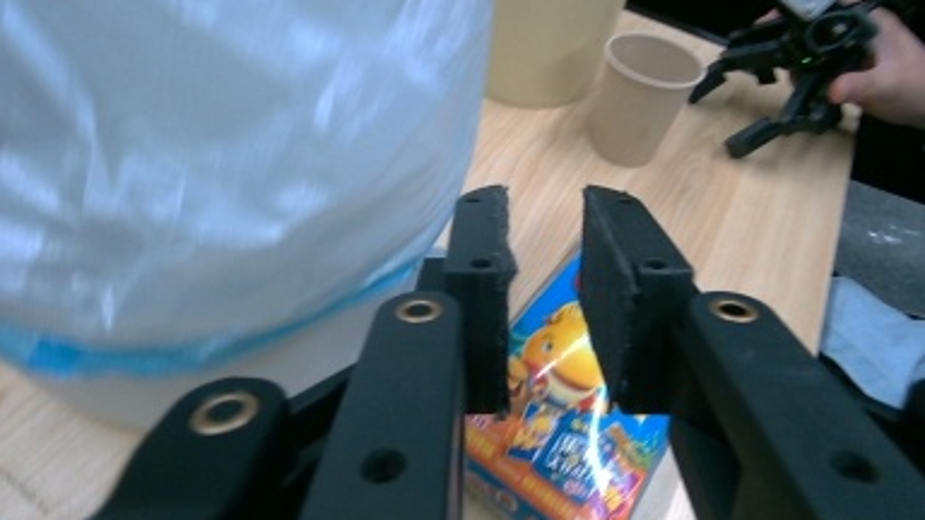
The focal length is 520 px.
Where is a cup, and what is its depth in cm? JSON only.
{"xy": [622, 121], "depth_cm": 38.8}
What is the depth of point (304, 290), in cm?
12.3
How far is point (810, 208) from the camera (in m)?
0.42
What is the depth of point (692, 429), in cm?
7.9
